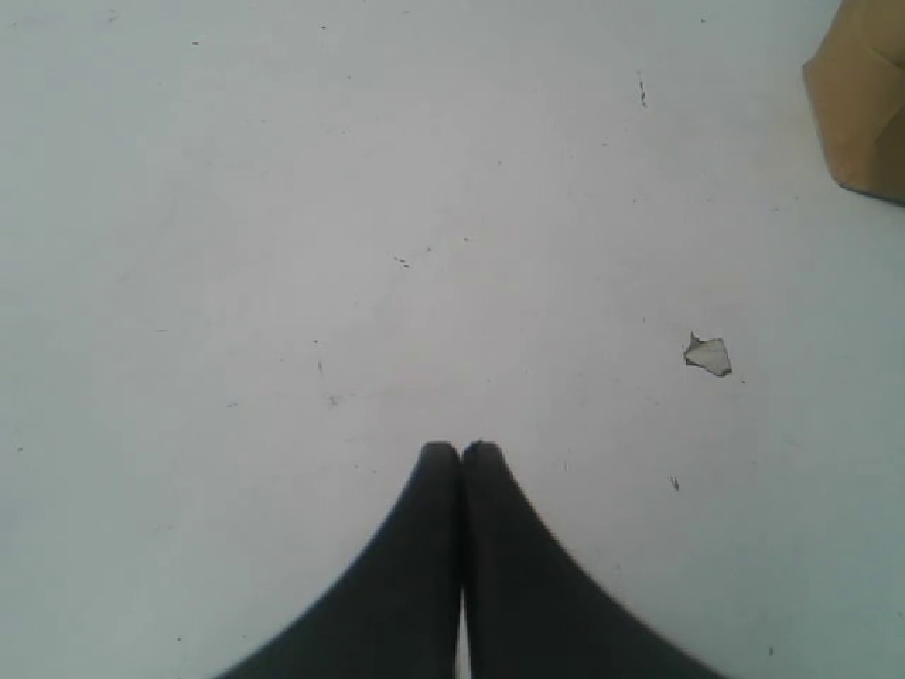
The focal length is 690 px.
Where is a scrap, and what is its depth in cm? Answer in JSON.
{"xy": [707, 352], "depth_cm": 29.8}
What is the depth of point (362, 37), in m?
0.43
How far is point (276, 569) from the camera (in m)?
0.21
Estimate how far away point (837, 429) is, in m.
0.28
